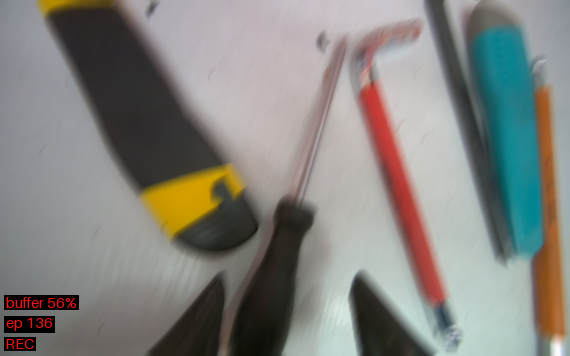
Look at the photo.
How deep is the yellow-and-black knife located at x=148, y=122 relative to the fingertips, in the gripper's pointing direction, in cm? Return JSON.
{"answer_cm": 2.8}

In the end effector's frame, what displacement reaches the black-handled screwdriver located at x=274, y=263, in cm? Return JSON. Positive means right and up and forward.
{"right_cm": -0.5, "up_cm": 1.2, "forward_cm": 0.5}

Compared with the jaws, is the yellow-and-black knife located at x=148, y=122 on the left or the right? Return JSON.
{"answer": "left"}

